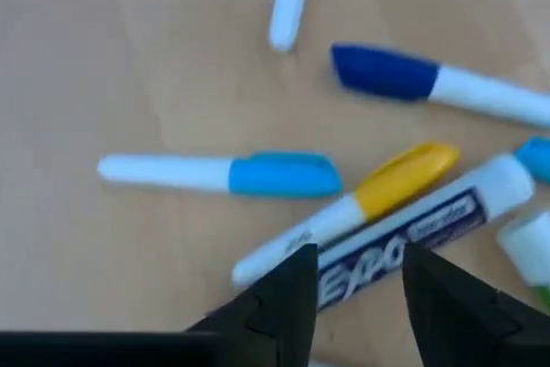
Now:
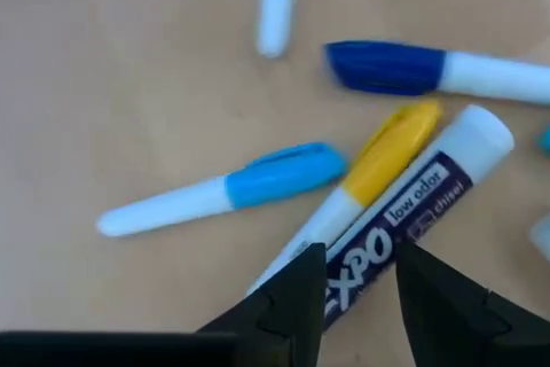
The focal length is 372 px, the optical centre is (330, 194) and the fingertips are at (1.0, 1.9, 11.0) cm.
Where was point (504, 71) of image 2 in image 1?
[487, 89]
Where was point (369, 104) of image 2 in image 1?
[366, 105]
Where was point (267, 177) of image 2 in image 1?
[268, 174]
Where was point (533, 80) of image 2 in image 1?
[511, 100]
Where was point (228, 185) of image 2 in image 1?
[231, 172]
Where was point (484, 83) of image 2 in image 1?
[468, 97]
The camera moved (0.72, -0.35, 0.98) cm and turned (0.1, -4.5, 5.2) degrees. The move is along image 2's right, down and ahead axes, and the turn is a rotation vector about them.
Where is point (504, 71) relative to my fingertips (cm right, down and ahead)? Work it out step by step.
Same point in image 1: (487, 89)
Lens distortion: small
Without the rotation = (487, 89) rotated by (-0.1, 4.5, -5.2) degrees = (512, 70)
Parallax in x = 512 − 504 = 8 px, too small to triangulate
Depth ≈ 10.5 cm
Right of the camera = (x − centre x) × depth ÷ focal length = (504 − 330) × 10.5 ÷ 372 = 4.9 cm
Down from the camera = (y − centre y) × depth ÷ focal length = (71 − 194) × 10.5 ÷ 372 = -3.5 cm
Offset = (right, down, depth) − fingertips = (4.9, -3.5, 10.5) − (1.0, 1.9, 11.0) = (3.9, -5.4, -0.5) cm
Between the fingers? no
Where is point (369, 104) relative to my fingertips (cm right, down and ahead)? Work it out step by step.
Same point in image 1: (366, 105)
Lens distortion: small
Without the rotation = (366, 105) rotated by (-0.1, 4.5, -5.2) degrees = (387, 101)
Parallax in x = 387 − 369 = 18 px
Pixels from centre = 387 − 330 = 57 px
Depth = (focal length × move right − pixels from centre × move ahead) ÷ parallax = (372 × 0.72 − 57 × 0.98) ÷ 18 = (267.84 − 55.86) ÷ 18 = 211.98 ÷ 18 = 11.8 cm
Right of the camera = (x − centre x) × depth ÷ focal length = (369 − 330) × 11.8 ÷ 372 = 1.2 cm
Down from the camera = (y − centre y) × depth ÷ focal length = (104 − 194) × 11.8 ÷ 372 = -2.9 cm
Offset = (right, down, depth) − fingertips = (1.2, -2.9, 11.8) − (1.0, 1.9, 11.0) = (0.2, -4.8, 0.8) cm
Between the fingers? no
